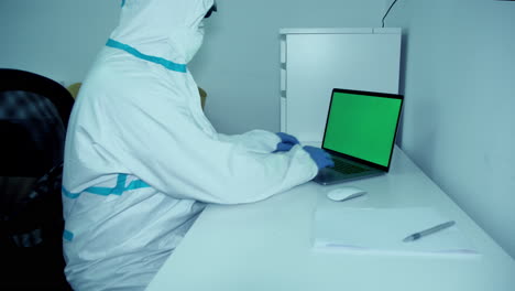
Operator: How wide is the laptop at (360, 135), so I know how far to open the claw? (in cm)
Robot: Maybe 29.5 centimetres.
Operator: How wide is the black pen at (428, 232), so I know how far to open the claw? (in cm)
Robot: Maybe 1.2 centimetres.
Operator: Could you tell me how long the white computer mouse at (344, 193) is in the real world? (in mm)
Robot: It's 97 millimetres long.
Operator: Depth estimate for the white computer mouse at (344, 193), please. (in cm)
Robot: About 129.4 centimetres.
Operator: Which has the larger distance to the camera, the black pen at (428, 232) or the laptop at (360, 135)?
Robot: The laptop.
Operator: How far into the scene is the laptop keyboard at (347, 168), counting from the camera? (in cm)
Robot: The camera is 153.2 centimetres from the laptop keyboard at (347, 168).
